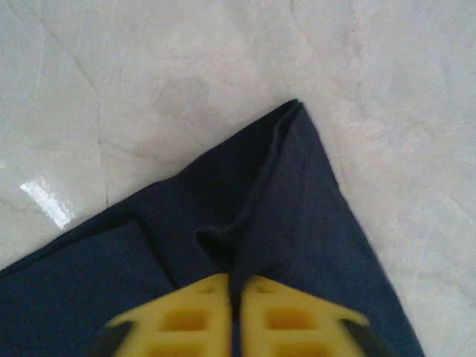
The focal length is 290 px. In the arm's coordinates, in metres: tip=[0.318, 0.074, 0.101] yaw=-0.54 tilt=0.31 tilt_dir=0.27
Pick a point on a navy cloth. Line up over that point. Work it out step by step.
Navy cloth: at (258, 206)
Going straight down, the gripper lands at: (206, 213)
Error right in the image ≈ 0.029 m
Error up in the image ≈ 0.004 m
Image right, in the arm's axes = (cos(yaw), sin(yaw)) = (cos(-0.54), sin(-0.54)) = (0.858, -0.514)
Image up, in the arm's axes = (-sin(yaw), cos(yaw)) = (0.514, 0.858)
Move = error right · image right + error up · image up = 0.029 · (0.858, -0.514) + 0.004 · (0.514, 0.858) = (0.027, -0.011) m
Target = tip + move = (0.318, 0.074) + (0.027, -0.011) = (0.345, 0.063) m
Length of the move = √(0.027² + (-0.011)²) = 0.029 m
Lined up already (within 0.02 m)? 0.029 ≥ 0.02, so no
